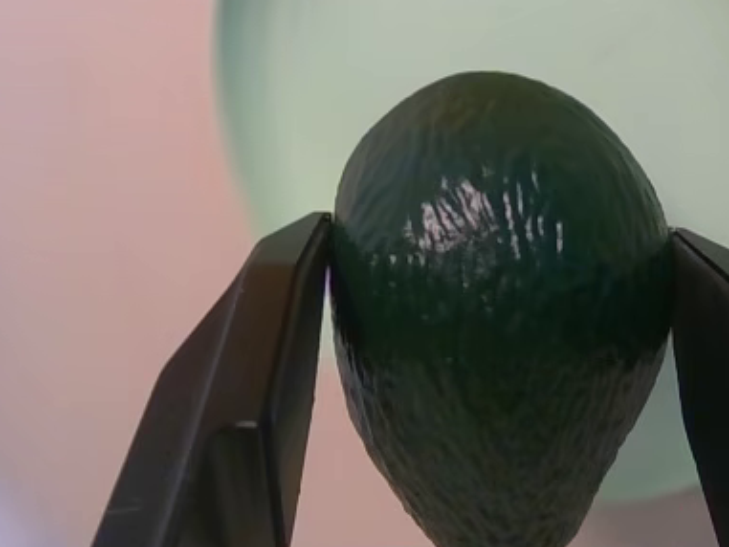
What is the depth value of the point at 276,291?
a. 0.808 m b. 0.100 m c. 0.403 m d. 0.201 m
b
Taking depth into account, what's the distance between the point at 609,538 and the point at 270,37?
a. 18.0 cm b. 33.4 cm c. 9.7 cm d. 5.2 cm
a
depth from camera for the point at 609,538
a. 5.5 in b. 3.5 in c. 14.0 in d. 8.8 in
d
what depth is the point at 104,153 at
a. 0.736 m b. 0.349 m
b
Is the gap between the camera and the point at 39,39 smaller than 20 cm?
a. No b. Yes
a
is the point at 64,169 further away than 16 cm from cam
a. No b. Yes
b
